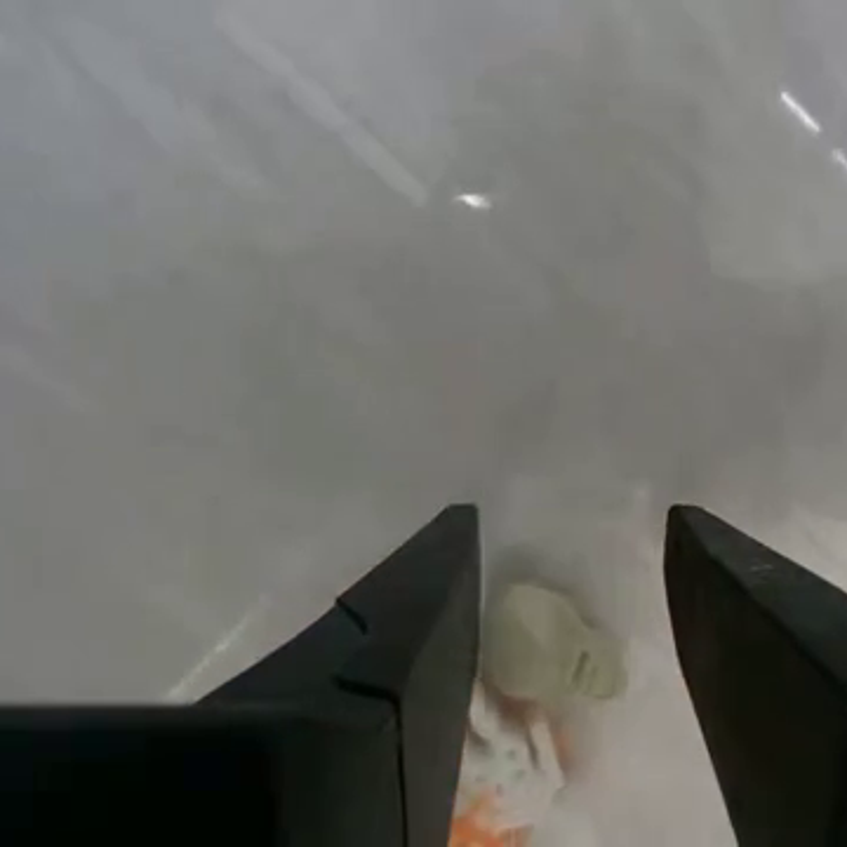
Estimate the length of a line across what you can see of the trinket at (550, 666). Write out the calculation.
Physical size: about 1.7 cm
Edges: (540, 704), (570, 600)
Size in the image = sqrt((570 - 540)^2 + (704 - 600)^2) = 108 px
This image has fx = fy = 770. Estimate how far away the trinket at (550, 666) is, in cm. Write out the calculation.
Distance = focal length * physical size / size in the image = 770 * 1.7 / 108 = 12.1 cm
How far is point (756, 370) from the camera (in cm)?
11.0
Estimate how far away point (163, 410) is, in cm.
11.8
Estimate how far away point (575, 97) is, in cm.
10.0
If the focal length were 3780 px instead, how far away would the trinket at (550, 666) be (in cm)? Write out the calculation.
Distance = focal length * physical size / size in the image = 3780 * 1.7 / 108 = 59.5 cm
